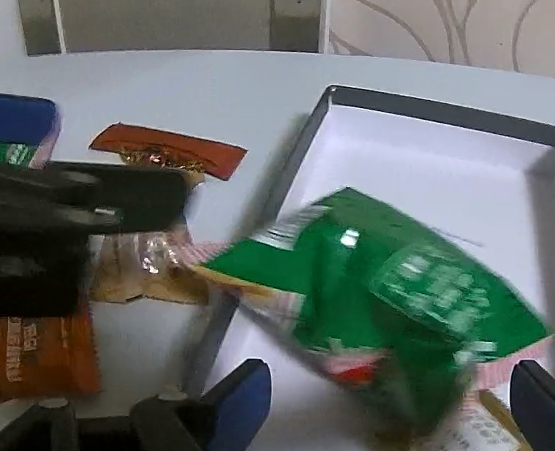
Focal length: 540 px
<question>Depth reading at the white table at (174, 77)? (in millimeters) Answer in JSON.</question>
<answer>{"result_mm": 489}</answer>
<question>Report the depth value at the tan translucent snack at (145, 267). (in millimeters) Answer in JSON.</question>
<answer>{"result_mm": 280}</answer>
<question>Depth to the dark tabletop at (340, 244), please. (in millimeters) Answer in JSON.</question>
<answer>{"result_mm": null}</answer>
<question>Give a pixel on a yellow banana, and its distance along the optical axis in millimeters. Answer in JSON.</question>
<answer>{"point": null, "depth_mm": null}</answer>
<question>Point to a red packet. Answer in JSON.</question>
<answer>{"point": [167, 147]}</answer>
<question>Estimate the camera's range to pixel (513, 121). (in millimeters) Answer in JSON.</question>
<answer>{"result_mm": 350}</answer>
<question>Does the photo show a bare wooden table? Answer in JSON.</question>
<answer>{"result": false}</answer>
<question>I need to know if pixel (118, 48) is closer than 1000mm to the camera. Answer in JSON.</question>
<answer>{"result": true}</answer>
